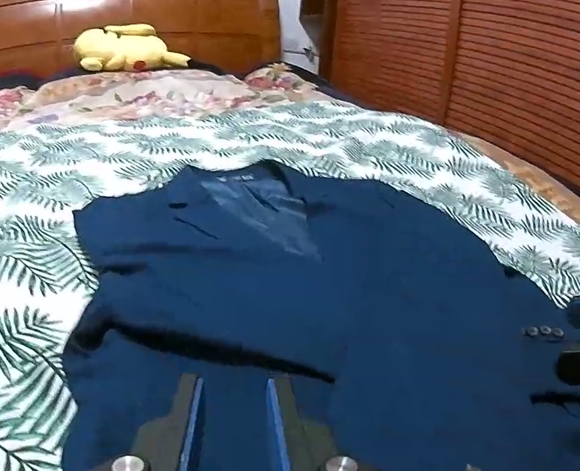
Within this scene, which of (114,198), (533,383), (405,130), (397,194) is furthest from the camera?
(405,130)

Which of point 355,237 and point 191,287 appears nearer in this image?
point 191,287

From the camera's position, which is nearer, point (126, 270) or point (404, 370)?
point (404, 370)

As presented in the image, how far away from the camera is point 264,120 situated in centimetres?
97.6

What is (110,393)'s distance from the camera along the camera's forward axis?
191 millimetres

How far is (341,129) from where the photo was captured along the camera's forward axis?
0.92m

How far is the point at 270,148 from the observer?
2.395ft

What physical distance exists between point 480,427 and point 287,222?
31.8cm

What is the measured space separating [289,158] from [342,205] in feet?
0.73

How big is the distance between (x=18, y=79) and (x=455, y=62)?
5.020 ft

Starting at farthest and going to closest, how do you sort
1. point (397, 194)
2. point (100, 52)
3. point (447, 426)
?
1. point (100, 52)
2. point (397, 194)
3. point (447, 426)

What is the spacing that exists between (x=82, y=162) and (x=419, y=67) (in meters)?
1.09

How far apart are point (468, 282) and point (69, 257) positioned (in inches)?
16.01

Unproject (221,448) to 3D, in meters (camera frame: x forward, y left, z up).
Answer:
(0.191, 0.034, -0.111)

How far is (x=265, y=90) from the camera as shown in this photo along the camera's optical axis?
1472 millimetres

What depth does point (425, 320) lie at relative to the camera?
33.3 centimetres

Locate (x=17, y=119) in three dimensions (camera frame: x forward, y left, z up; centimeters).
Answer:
(95.1, 76.0, 36.0)

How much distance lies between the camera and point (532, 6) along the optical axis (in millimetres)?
802

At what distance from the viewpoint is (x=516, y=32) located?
0.87m

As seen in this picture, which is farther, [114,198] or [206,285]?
[114,198]

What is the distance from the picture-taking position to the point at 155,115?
1029 mm

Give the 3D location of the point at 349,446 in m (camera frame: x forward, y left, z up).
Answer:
(0.206, -0.036, -0.116)

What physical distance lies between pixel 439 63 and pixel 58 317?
4.128 feet
